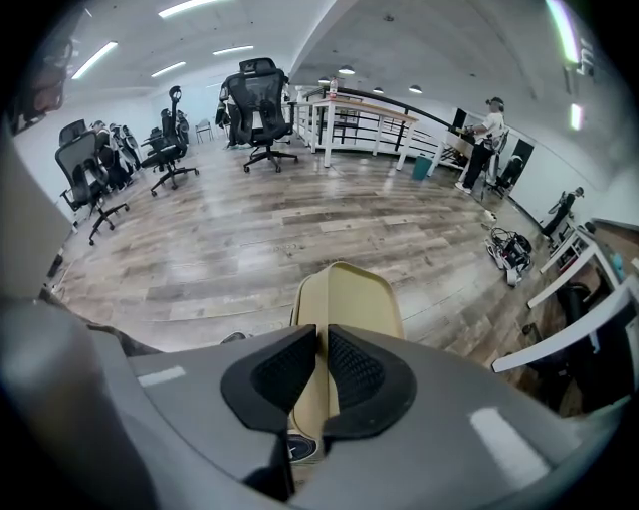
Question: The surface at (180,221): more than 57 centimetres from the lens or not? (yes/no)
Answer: Yes

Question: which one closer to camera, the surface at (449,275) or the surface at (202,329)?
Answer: The surface at (202,329)

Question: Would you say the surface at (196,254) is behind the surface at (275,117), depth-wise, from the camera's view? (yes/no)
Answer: No

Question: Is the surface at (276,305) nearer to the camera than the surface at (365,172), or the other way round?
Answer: The surface at (276,305)

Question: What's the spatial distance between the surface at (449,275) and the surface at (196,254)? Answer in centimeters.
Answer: 148.0 centimetres

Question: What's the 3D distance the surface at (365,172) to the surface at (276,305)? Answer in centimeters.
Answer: 171.2 centimetres

